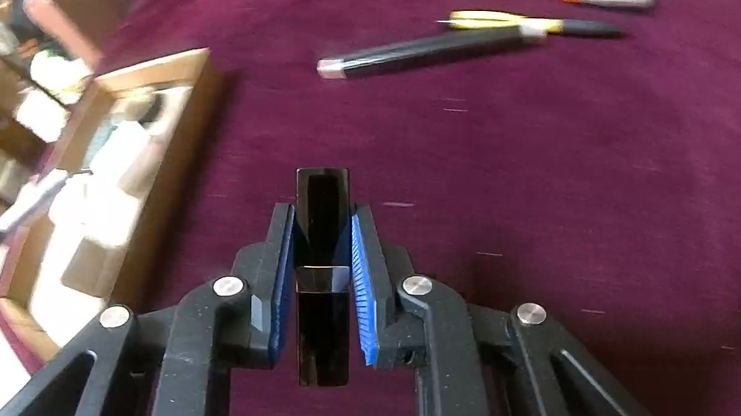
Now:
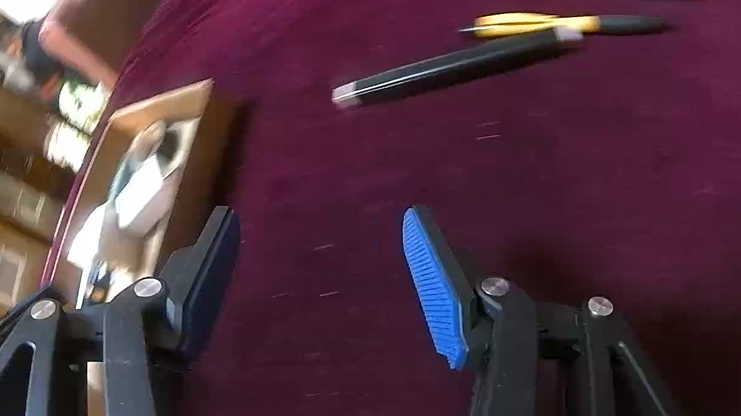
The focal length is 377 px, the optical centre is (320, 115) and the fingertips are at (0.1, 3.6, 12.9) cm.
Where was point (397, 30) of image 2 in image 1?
[381, 19]
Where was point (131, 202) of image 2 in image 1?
[116, 157]
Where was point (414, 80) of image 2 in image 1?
[393, 59]
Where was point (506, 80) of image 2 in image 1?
[474, 65]
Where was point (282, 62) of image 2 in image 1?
[271, 39]
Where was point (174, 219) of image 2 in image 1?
[160, 172]
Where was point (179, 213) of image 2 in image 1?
[165, 167]
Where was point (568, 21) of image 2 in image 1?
[533, 22]
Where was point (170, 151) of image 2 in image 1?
[154, 114]
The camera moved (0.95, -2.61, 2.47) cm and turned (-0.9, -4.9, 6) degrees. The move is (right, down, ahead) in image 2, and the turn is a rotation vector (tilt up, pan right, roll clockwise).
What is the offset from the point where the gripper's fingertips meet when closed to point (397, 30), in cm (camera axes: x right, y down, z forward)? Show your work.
Match in image 1: (381, 19)
Lens distortion: small
Corrected for the turn = (381, 19) rotated by (0.9, 4.9, -6) degrees = (404, 3)
Parallax in y = 3 - 30 = -27 px
Pixels from centre = 3 - 115 = -112 px
Depth = (focal length × move down - pixels from centre × move ahead) / parallax = (377 × (-2.61) - (-112) × 2.47) / (-27) = (-983.97 - (-276.64)) / (-27) = -707.33 / (-27) = 26.2 cm
Right of the camera ≈ 5.6 cm
Down from the camera ≈ -6.1 cm
From the fingertips = (right, down, depth) - fingertips = (5.6, -6.1, 26.2) - (0.1, 3.6, 12.9) = (5.5, -9.7, 13.3) cm
Would the fingertips close on that exact spot? no
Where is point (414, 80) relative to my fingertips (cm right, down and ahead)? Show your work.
Match in image 1: (393, 59)
Lens distortion: small
Corrected for the turn = (393, 59) rotated by (0.9, 4.9, -6) degrees = (421, 43)
Parallax in y = 43 - 80 = -37 px
Pixels from centre = 43 - 115 = -72 px
Depth = (focal length × move down - pixels from centre × move ahead) / parallax = (377 × (-2.61) - (-72) × 2.47) / (-37) = (-983.97 - (-177.84)) / (-37) = -806.13 / (-37) = 21.8 cm
Right of the camera ≈ 5.6 cm
Down from the camera ≈ -2.1 cm
From the fingertips = (right, down, depth) - fingertips = (5.6, -2.1, 21.8) - (0.1, 3.6, 12.9) = (5.5, -5.7, 8.9) cm
Would the fingertips close on that exact spot? no
